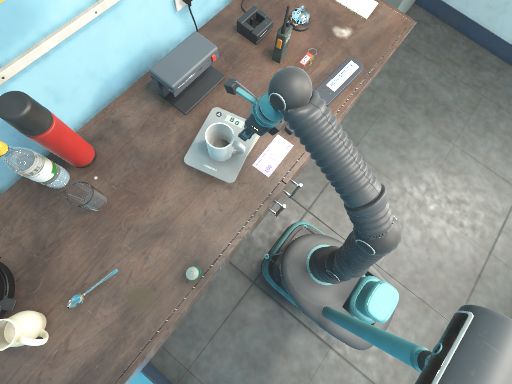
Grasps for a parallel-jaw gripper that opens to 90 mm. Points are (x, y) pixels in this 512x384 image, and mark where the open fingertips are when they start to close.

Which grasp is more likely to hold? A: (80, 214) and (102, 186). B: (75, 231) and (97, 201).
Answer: A

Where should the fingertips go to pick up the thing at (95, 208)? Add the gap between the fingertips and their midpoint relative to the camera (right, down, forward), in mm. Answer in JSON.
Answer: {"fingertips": [[83, 214], [103, 187]], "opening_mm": 82, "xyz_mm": [-431, 23, 683]}

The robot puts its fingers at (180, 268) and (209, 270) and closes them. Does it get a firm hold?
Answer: Yes

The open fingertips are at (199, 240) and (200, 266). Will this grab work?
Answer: No

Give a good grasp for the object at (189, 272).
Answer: [[192, 263], [195, 283]]

